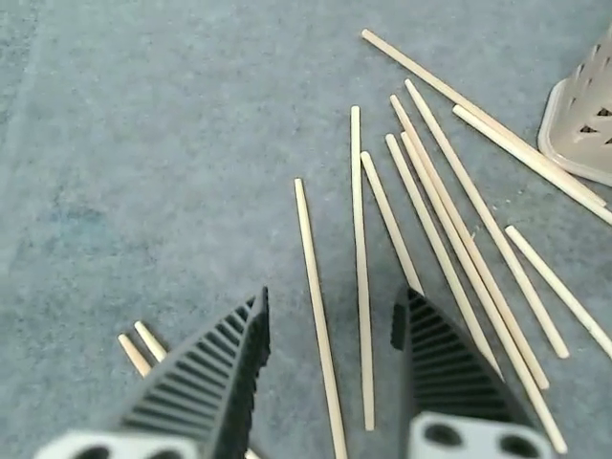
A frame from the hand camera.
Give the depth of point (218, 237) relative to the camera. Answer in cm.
25.7

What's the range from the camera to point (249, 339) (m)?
0.106

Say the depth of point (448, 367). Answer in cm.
9.2

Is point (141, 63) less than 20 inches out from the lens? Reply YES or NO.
YES

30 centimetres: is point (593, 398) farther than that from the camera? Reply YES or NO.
NO

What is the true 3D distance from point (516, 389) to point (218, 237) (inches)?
7.2

